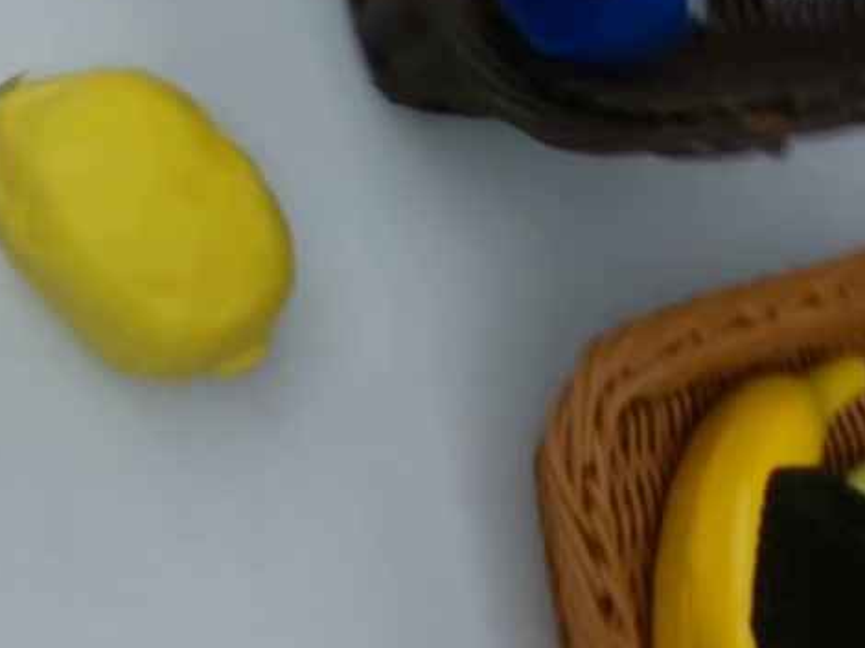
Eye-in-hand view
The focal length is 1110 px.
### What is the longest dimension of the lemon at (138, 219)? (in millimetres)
90 mm

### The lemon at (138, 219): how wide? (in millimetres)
57 mm

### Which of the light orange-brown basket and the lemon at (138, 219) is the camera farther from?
The light orange-brown basket

